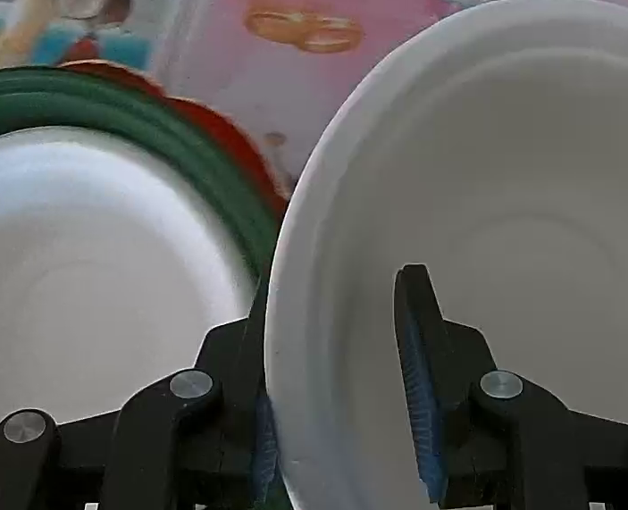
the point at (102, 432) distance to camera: 7.7 centimeters
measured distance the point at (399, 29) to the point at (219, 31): 8.3 centimeters
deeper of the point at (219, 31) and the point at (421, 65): the point at (219, 31)
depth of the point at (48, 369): 18.1 centimeters
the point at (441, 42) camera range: 10.0 centimeters
